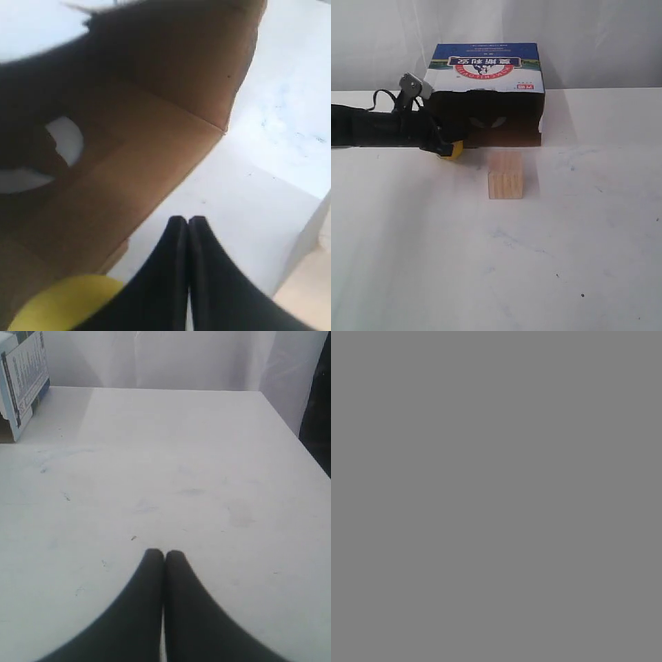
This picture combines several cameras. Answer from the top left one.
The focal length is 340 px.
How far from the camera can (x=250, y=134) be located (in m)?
0.295

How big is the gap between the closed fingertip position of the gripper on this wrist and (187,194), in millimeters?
119

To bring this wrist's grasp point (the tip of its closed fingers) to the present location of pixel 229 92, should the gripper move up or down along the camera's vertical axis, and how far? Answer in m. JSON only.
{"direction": "up", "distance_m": 0.080}

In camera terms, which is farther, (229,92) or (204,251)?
(229,92)

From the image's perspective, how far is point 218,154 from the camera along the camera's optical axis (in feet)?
0.894

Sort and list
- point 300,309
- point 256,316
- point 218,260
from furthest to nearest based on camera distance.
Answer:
point 300,309, point 218,260, point 256,316

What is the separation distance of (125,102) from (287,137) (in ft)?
0.482

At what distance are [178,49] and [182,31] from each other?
16mm

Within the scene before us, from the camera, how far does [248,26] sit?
0.681 ft

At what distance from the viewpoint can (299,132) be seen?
30.7 centimetres

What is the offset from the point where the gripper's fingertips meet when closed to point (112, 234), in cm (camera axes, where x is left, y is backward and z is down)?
(3.9, -8.4, 1.4)

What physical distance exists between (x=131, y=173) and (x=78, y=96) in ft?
0.334

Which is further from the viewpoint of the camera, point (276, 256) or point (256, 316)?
point (276, 256)

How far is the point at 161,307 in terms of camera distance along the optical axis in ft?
0.221

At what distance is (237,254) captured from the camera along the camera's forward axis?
21.0 centimetres

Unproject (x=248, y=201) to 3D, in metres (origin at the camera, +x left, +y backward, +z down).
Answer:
(-0.059, -0.241, 0.026)

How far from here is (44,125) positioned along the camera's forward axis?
0.879ft

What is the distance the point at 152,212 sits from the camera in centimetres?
22.3

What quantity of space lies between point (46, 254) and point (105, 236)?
0.032m

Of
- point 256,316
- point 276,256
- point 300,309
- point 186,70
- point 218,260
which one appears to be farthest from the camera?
point 186,70

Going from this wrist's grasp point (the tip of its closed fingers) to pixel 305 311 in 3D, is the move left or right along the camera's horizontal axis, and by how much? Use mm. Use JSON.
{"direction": "right", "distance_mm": 61}

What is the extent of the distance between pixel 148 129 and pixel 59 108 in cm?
7.7

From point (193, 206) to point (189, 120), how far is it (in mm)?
85

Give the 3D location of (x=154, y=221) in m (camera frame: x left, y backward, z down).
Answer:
(0.007, -0.220, 0.036)

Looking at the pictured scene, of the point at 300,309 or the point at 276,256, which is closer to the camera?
the point at 300,309

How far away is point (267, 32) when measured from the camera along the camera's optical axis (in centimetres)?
47.8

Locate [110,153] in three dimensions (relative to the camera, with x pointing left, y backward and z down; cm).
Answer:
(4.1, -25.1, -0.9)
